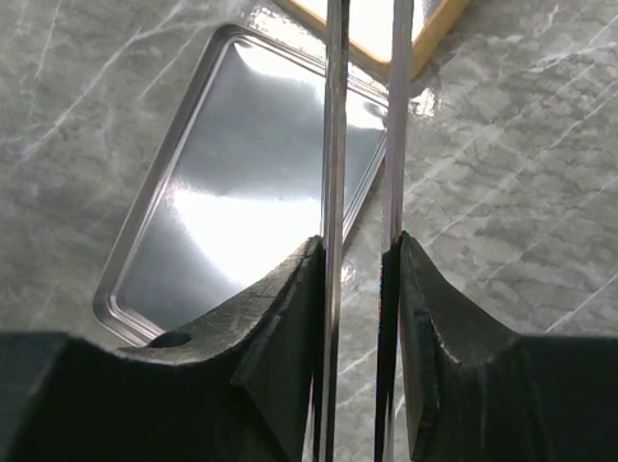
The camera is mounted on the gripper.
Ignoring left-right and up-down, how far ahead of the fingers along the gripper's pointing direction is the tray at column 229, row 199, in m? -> 0.100
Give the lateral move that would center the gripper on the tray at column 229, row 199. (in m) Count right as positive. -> -0.081
